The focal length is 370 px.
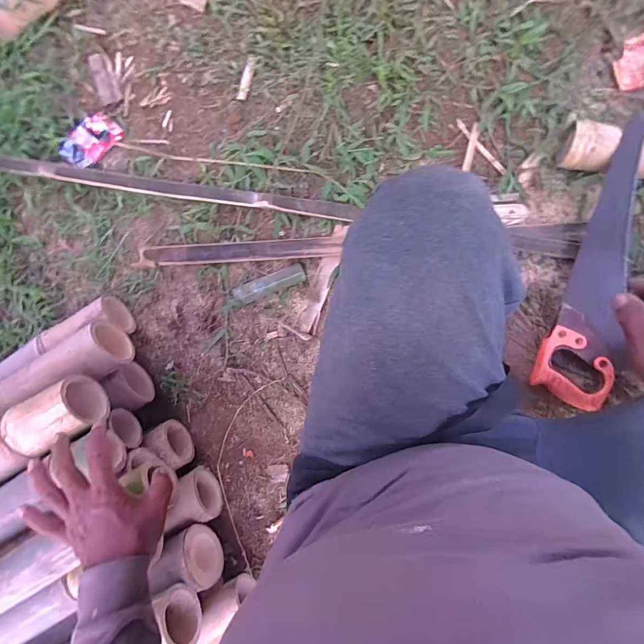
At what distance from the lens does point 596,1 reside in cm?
69.5

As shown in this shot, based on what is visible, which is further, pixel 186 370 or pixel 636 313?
pixel 186 370

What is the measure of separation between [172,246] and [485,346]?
60.0 cm

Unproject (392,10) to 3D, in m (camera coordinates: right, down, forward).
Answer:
(0.131, -0.579, 0.725)

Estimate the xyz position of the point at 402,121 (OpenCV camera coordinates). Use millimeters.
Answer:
(149, -366, 706)

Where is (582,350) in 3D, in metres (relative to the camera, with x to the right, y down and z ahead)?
(0.429, 0.049, 0.615)

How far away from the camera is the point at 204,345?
27.79 inches

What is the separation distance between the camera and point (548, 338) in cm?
62.4

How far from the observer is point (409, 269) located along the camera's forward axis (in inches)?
10.01

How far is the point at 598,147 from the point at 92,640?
0.917 metres

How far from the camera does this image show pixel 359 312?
0.921ft

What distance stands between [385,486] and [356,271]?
17.8 centimetres

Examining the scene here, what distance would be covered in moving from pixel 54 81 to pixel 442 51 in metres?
0.792

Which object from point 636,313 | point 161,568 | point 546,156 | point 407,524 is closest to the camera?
point 407,524

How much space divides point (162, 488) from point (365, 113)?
0.724 meters

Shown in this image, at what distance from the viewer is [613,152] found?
0.617 m

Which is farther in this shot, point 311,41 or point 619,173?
point 311,41

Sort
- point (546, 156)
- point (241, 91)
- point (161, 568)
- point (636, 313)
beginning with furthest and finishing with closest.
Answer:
point (241, 91) > point (546, 156) > point (161, 568) > point (636, 313)

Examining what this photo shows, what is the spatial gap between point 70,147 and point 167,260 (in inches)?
13.22

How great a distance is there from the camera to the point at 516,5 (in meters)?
0.717

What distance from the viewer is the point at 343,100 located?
0.732m

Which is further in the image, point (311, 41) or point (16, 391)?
point (311, 41)

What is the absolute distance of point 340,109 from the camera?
718mm
